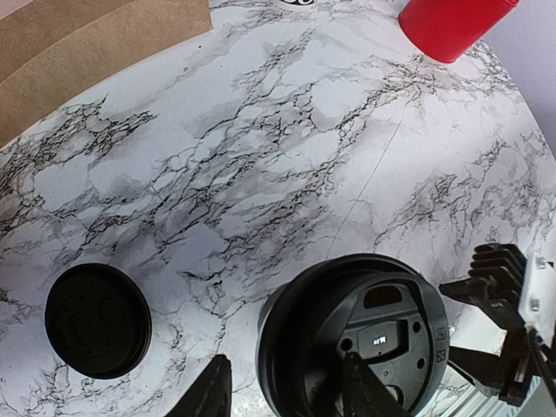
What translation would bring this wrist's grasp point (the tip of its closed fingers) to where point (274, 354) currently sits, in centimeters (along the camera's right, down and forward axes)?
(-0.4, -0.4, 0.1)

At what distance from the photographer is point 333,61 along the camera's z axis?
27.9 cm

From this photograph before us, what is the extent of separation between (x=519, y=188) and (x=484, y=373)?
287 mm

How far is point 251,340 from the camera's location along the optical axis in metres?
0.205

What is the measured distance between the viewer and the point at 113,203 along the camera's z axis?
20.4 centimetres

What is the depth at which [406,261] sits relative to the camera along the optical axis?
9.71 inches

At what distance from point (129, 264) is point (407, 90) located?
1.076 feet

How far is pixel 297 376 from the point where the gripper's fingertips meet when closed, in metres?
0.006

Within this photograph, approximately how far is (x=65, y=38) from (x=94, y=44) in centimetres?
2.8

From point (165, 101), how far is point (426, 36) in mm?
324

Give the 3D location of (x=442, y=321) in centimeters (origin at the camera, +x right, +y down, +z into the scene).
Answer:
(6.8, 4.5, 10.7)

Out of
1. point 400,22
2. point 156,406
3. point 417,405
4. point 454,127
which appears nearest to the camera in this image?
point 417,405

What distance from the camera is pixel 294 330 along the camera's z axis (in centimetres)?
9.6

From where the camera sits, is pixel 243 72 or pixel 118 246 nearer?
pixel 118 246

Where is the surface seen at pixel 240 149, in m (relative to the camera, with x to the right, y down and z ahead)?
(-0.035, -0.053, 0.235)

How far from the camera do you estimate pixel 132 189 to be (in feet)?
0.687

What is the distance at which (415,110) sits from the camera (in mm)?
290

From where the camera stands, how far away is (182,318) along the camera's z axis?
0.650 feet

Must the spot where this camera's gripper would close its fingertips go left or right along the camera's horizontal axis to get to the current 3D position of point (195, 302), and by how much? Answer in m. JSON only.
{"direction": "left", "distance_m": 0.065}

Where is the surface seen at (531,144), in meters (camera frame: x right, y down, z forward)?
(0.397, -0.111, 0.345)

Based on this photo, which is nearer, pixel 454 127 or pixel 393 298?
pixel 393 298

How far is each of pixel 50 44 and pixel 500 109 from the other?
1.783 feet

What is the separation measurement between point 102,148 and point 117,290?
0.119m

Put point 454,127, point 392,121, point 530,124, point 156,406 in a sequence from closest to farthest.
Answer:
point 156,406
point 392,121
point 454,127
point 530,124

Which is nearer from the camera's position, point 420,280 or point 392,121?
point 420,280

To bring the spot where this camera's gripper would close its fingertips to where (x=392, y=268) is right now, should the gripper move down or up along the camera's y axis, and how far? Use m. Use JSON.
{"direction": "up", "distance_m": 0.030}

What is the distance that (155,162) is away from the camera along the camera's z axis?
0.218 metres
